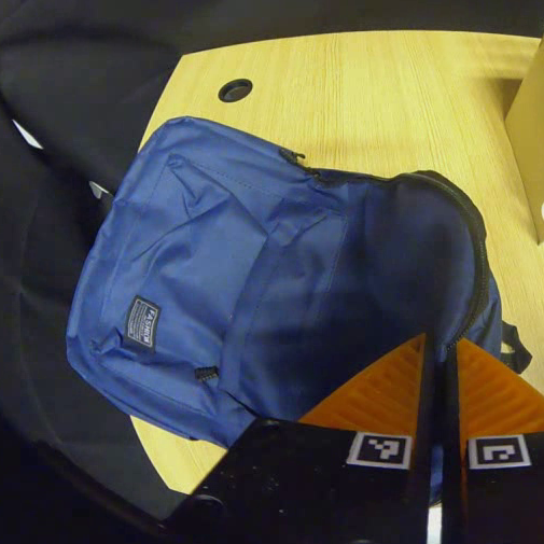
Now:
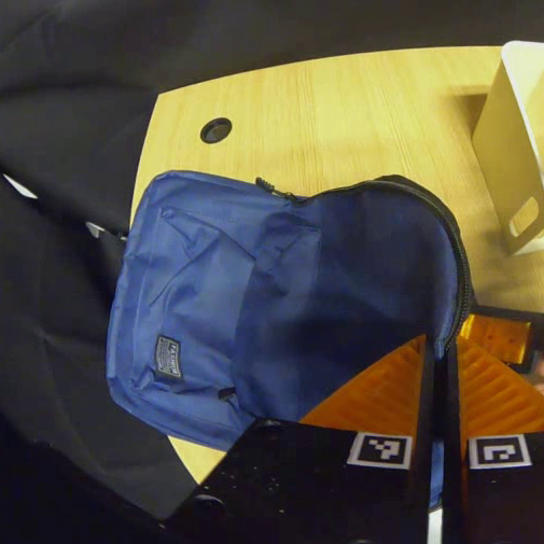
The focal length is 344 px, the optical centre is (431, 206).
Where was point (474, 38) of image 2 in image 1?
[510, 25]
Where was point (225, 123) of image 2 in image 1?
[246, 84]
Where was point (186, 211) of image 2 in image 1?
[196, 164]
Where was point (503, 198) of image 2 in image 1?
[536, 179]
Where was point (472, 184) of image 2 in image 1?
[501, 167]
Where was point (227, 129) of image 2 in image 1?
[247, 90]
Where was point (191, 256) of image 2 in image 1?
[191, 215]
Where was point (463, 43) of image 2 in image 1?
[498, 30]
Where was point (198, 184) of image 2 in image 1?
[213, 136]
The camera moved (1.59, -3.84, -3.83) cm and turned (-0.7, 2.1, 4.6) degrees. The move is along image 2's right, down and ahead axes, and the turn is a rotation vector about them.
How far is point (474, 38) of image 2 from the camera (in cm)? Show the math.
Match in image 1: (510, 25)
Lens distortion: too large to triangulate
Estimated depth ≈ 62.2 cm
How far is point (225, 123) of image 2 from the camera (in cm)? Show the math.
Match in image 1: (246, 84)
Lens distortion: too large to triangulate
Estimated depth ≈ 49.5 cm
